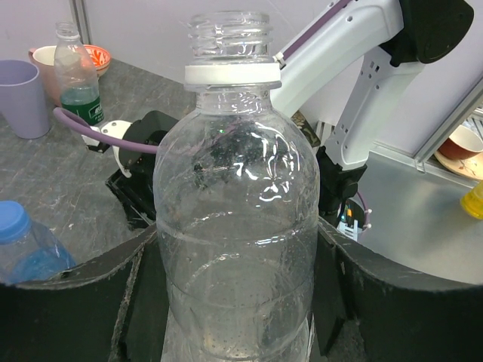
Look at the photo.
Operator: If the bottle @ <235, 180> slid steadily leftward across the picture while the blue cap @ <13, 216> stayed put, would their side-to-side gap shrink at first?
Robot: yes
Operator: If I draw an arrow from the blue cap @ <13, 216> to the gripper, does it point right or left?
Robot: right
